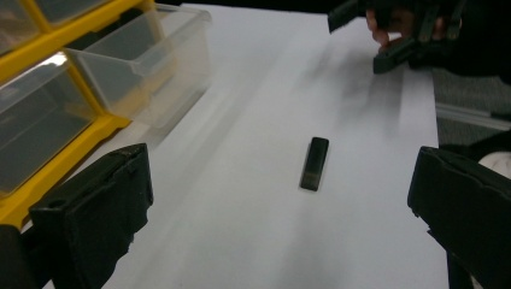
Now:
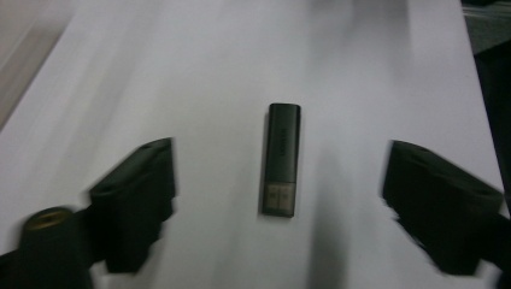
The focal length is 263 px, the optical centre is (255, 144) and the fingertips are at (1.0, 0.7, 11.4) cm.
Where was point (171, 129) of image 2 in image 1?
[257, 144]
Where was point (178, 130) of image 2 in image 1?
[260, 145]
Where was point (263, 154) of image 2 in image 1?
[305, 161]
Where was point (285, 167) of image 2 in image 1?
[317, 166]
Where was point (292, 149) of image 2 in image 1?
[321, 159]
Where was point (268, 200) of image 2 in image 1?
[304, 180]
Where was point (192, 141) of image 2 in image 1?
[267, 151]
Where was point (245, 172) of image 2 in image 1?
[293, 168]
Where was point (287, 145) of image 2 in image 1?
[319, 156]
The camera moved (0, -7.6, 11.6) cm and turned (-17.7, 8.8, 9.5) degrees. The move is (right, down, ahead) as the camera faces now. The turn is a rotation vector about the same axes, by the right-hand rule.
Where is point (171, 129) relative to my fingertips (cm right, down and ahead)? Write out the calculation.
In image 1: (257, 144)
Lens distortion: small
With the camera's turn undone = (257, 144) rotated by (17.7, -8.8, -9.5) degrees = (208, 63)
Shift in y = 63 − 129 = -66 px
Pixels from centre = 63 − 144 = -81 px
Depth = (focal length × move down − pixels from centre × move ahead) / shift = (263 × (-7.6) − (-81) × 11.6) / (-66) = (-1998.8 − (-939.6)) / (-66) = -1059.2 / (-66) = 16.0 cm
Right of the camera = (x − centre x) × depth / focal length = (171 − 255) × 16.0 / 263 = -5.1 cm
Down from the camera = (y − centre y) × depth / focal length = (129 − 144) × 16.0 / 263 = -0.9 cm
From the fingertips = (right, down, depth) − fingertips = (-5.1, -0.9, 16.0) − (1.0, 0.7, 11.4) = (-6.1, -1.6, 4.6) cm
Would closing now pinch that exact spot? no
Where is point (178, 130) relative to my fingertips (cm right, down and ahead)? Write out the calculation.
In image 1: (260, 145)
Lens distortion: small
With the camera's turn undone = (260, 145) rotated by (17.7, -8.8, -9.5) degrees = (212, 64)
Shift in y = 64 − 130 = -66 px
Pixels from centre = 64 − 144 = -80 px
Depth = (focal length × move down − pixels from centre × move ahead) / shift = (263 × (-7.6) − (-80) × 11.6) / (-66) = (-1998.8 − (-928)) / (-66) = -1070.8 / (-66) = 16.2 cm
Right of the camera = (x − centre x) × depth / focal length = (178 − 255) × 16.2 / 263 = -4.7 cm
Down from the camera = (y − centre y) × depth / focal length = (130 − 144) × 16.2 / 263 = -0.9 cm
From the fingertips = (right, down, depth) − fingertips = (-4.7, -0.9, 16.2) − (1.0, 0.7, 11.4) = (-5.7, -1.6, 4.8) cm
Would closing now pinch that exact spot? no
